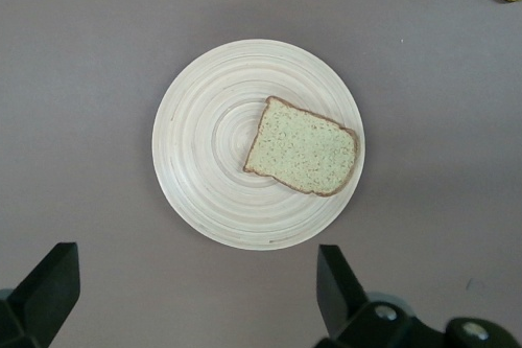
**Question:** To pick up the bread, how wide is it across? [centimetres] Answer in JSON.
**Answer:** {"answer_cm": 14.2}

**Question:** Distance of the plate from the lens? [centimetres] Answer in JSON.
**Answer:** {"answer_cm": 60.4}

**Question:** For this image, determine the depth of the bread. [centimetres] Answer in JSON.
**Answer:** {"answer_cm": 57.4}

